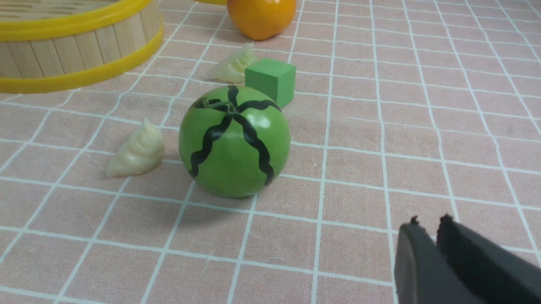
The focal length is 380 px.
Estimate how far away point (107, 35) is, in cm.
36.3
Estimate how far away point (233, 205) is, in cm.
27.3
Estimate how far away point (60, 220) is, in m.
0.259
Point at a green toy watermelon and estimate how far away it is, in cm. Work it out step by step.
Position in the image: (233, 135)
Edge pixels: (188, 171), (281, 110)
Size in pixels = √((281 - 188)² + (171 - 110)²) = 111 px
Physical size ≈ 7.1 cm
Distance from the camera = focal length · physical size / size in pixels = 380 · 7.1 / 111 = 24.3 cm
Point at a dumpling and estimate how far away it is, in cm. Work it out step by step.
Position in the image: (137, 157)
Edge pixels: (121, 176), (160, 131)
Size in pixels = √((160 - 121)² + (176 - 131)²) = 60 px
Physical size ≈ 4.4 cm
Distance from the camera = focal length · physical size / size in pixels = 380 · 4.4 / 60 = 27.9 cm
